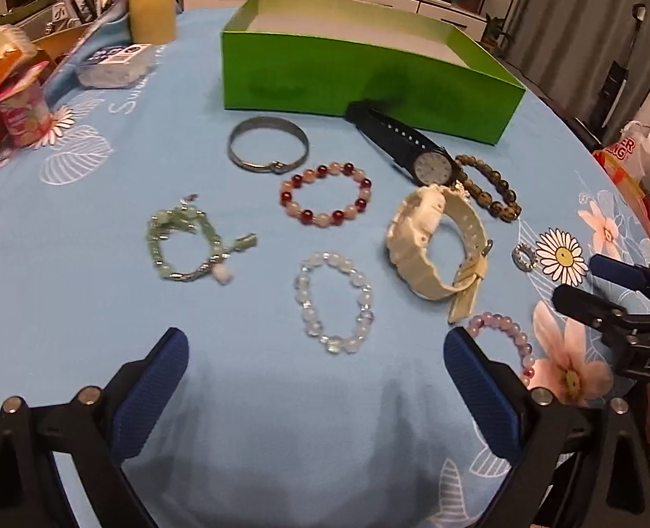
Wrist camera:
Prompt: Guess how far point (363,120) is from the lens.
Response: 9.5 inches.

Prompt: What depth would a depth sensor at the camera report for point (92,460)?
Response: 1.7 inches.

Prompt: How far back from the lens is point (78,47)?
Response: 8.5 inches.

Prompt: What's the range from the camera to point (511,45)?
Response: 75.8 inches.

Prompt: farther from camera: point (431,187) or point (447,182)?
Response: Point (447,182).

